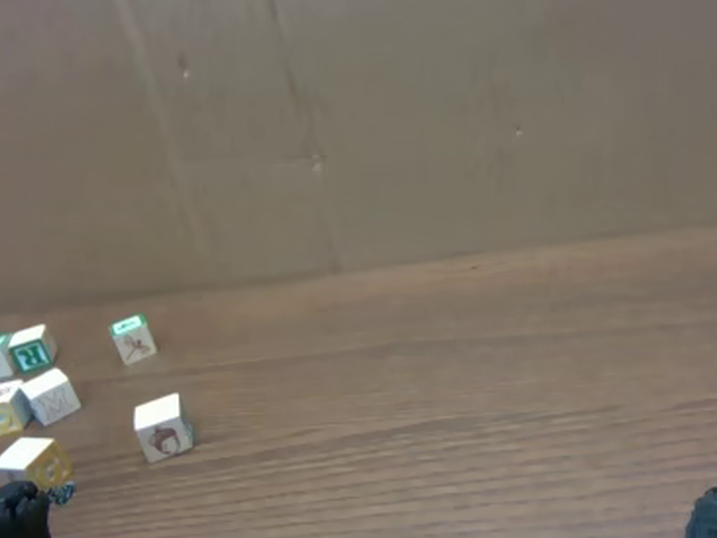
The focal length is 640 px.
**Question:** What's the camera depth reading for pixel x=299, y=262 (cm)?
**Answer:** 66.5

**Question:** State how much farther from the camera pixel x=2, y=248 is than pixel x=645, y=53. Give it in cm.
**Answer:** 21.4

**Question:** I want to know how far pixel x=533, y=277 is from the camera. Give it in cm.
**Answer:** 54.9

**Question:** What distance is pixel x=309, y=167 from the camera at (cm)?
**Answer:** 61.8

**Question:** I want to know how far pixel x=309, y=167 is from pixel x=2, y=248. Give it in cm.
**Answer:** 38.0

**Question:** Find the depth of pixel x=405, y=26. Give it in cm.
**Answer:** 54.6

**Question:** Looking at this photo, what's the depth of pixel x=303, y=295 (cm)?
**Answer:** 62.4

